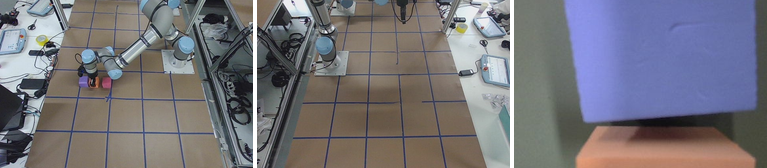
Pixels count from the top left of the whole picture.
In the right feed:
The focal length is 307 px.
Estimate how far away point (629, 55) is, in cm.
10.2
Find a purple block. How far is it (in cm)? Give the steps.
Pixel: (659, 40)
Edges: (571, 42), (755, 34)
Size in the image = √((755 - 571)² + (42 - 34)²) = 184 px
Actual size ≈ 6.0 cm
Depth = focal length · actual size / size in the image = 307 · 6.0 / 184 = 10.0 cm
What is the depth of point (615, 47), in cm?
10.2
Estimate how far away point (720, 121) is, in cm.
16.7
